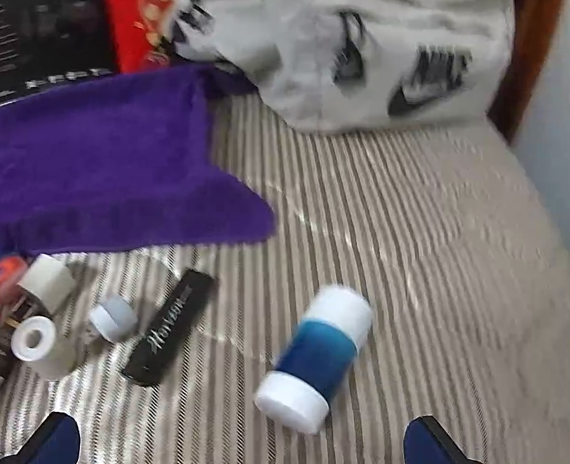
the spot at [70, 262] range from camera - 24 centimetres.
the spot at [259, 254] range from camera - 26 centimetres.
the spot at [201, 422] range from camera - 18 centimetres.
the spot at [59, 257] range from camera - 25 centimetres.
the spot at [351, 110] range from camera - 33 centimetres.
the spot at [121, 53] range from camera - 41 centimetres.
